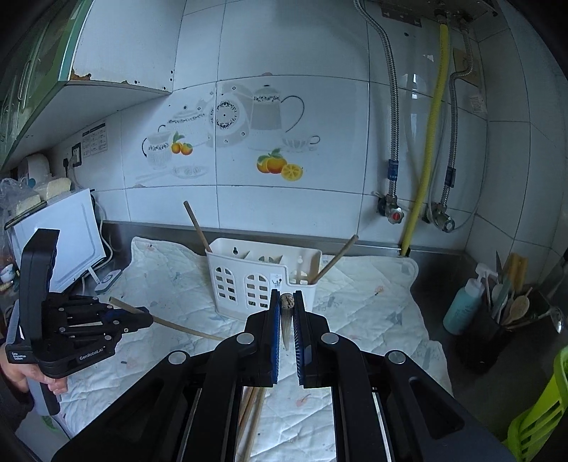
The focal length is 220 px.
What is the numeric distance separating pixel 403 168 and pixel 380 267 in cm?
22.7

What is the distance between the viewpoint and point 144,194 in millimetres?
522

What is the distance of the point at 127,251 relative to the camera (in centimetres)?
60.4

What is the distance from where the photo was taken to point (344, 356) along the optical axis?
0.066 m

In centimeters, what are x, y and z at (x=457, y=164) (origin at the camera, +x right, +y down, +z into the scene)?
(40.5, -17.8, 36.3)

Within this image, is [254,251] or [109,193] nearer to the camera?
[254,251]

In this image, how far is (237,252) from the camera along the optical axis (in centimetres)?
41.1

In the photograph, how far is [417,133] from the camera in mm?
361

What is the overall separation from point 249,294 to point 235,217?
0.704ft

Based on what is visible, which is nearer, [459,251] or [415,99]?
[415,99]

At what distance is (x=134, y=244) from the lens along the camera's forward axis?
1.807 ft

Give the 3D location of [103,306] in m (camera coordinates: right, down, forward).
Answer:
(-0.201, 0.072, 0.175)

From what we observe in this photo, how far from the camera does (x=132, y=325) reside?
0.176 m

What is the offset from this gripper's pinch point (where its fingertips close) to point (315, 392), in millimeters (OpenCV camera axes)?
(46, 186, 134)

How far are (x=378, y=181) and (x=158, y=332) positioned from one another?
54.2 cm

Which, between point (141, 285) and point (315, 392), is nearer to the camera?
point (315, 392)

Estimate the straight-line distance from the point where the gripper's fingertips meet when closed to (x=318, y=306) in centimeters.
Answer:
33.8

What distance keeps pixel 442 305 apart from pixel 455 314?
0.312ft

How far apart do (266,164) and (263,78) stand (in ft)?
0.646

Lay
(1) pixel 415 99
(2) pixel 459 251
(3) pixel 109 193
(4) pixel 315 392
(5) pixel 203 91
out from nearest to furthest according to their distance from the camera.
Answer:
(4) pixel 315 392 < (1) pixel 415 99 < (5) pixel 203 91 < (2) pixel 459 251 < (3) pixel 109 193

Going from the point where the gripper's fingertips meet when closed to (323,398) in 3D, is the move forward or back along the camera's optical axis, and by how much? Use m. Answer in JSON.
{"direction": "forward", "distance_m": 0.125}

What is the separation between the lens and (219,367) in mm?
61

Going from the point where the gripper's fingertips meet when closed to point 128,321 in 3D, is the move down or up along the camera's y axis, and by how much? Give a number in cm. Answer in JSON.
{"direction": "down", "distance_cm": 4.6}

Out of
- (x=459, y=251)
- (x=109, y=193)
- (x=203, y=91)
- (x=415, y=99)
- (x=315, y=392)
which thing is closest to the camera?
(x=315, y=392)

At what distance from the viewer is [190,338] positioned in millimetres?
345

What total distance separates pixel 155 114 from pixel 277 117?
12.70 inches

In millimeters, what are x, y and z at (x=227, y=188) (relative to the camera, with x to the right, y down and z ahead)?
(-128, -123, 483)
